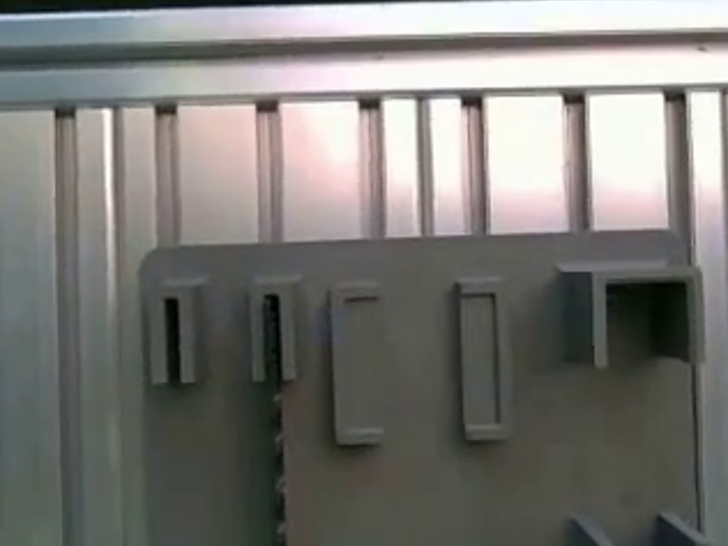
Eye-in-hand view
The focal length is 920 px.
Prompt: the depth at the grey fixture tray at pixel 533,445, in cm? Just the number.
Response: 34.8

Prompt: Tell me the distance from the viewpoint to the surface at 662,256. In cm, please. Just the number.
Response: 35.0

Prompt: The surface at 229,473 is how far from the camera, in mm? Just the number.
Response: 347

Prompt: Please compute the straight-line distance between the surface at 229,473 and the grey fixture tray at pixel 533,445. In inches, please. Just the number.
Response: 4.5

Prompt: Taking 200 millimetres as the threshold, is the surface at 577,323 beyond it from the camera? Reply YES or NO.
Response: YES

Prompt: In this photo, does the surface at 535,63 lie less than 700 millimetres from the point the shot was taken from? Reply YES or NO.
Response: YES

